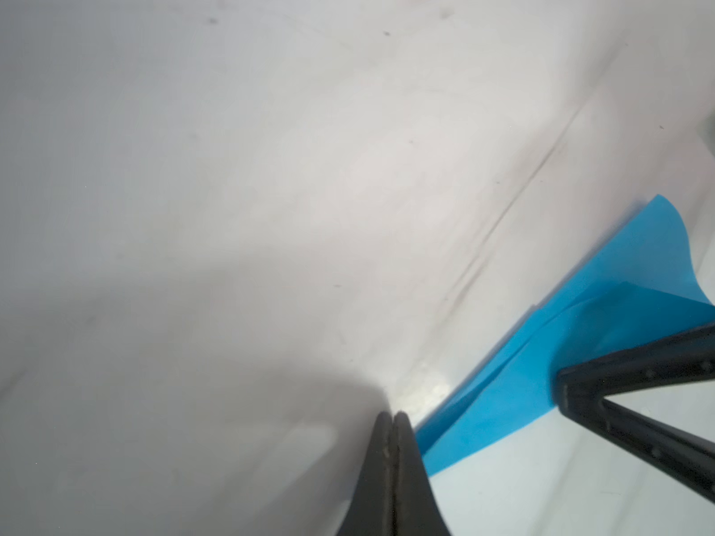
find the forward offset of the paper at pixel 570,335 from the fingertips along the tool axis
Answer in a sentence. The approach-axis offset between the TCP and the paper at pixel 570,335 is 4.1cm.
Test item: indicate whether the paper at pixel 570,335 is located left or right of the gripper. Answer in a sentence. Horizontally, the paper at pixel 570,335 is offset from the gripper to the right.
